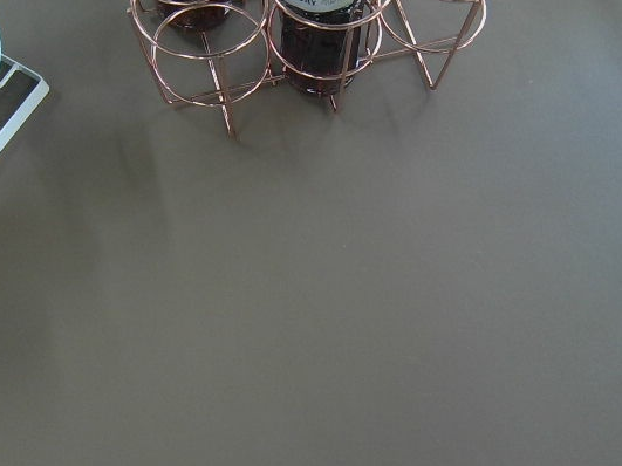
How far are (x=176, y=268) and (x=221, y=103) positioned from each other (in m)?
0.141

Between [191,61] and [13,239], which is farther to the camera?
[191,61]

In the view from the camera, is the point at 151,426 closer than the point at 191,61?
Yes

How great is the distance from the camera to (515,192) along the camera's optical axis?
44.7cm

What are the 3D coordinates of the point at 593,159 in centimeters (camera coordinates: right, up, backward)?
(24.1, 6.3, -46.0)

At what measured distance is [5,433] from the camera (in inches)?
14.77

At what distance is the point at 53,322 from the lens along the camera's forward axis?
39.7cm

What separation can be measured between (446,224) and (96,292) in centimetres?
27.4

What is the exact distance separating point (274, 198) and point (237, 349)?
12.1cm

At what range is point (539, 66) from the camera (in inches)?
18.97

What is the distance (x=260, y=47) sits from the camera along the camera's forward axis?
469mm

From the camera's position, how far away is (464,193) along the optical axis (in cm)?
44.4

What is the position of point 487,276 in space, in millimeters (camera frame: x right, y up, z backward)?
(140, -35, -426)

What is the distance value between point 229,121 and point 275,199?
0.248 ft

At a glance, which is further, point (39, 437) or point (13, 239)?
point (13, 239)

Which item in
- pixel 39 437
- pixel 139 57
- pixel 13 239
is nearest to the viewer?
pixel 39 437

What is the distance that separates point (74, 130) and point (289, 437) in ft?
0.950

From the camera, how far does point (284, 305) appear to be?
411 millimetres

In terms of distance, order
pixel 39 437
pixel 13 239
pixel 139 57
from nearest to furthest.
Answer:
pixel 39 437 → pixel 13 239 → pixel 139 57

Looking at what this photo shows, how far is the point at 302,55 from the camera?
40.8 centimetres

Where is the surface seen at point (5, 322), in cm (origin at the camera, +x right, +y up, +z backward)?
(-21.9, -6.4, -39.6)

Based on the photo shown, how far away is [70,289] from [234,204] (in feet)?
0.445

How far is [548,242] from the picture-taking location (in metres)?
0.437
